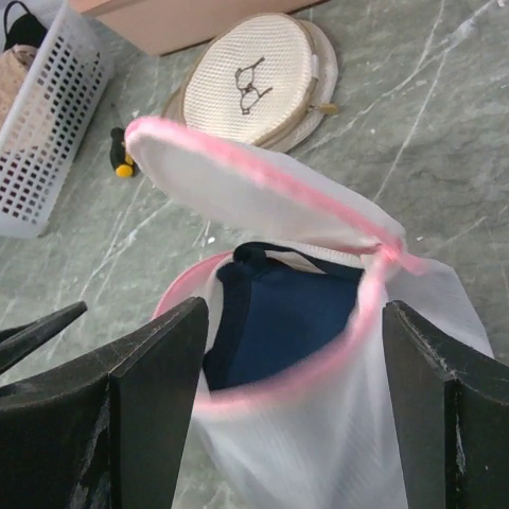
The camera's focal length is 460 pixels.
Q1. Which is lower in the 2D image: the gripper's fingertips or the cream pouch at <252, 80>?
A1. the gripper's fingertips

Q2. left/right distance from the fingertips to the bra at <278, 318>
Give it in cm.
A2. left 1.5 cm

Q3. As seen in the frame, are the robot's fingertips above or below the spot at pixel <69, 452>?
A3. above

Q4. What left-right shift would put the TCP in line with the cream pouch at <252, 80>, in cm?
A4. left 5.3 cm

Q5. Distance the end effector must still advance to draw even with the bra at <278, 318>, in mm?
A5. 67 mm

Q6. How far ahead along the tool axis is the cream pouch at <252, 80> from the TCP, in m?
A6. 0.330 m

